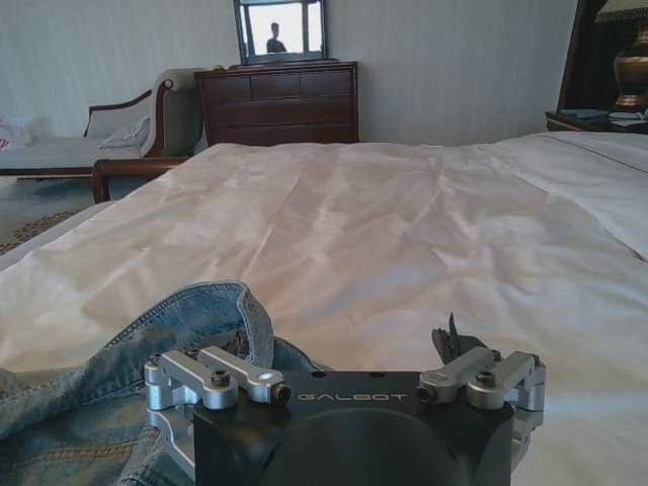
**Question:** Which is farther out, the spot at (72,366) or the spot at (434,120)?
**Answer:** the spot at (434,120)

**Question:** Okay, the spot at (54,341) versus the spot at (84,71): which one's closer to the camera?
**Answer:** the spot at (54,341)

**Question:** For this image, determine the depth of the spot at (618,156).
**Answer:** roughly 36.7 in

**Question:** What distance is the spot at (259,392) from the camera at?
**Answer:** roughly 5.4 in

**Question:** Depth of the spot at (268,30) from the viewer?
**Answer:** roughly 121.1 in

